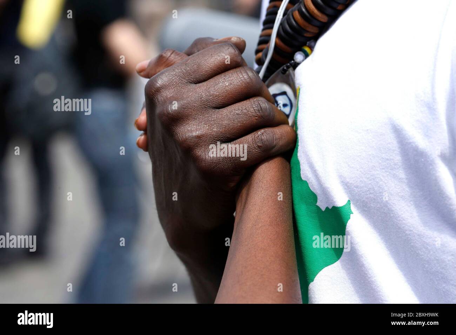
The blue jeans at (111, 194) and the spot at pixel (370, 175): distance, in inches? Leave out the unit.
62.9
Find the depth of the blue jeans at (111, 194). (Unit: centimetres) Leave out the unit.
240.2
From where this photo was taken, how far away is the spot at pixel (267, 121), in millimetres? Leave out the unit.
947
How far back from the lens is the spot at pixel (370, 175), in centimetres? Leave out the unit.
89.3
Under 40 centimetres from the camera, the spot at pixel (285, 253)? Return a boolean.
false
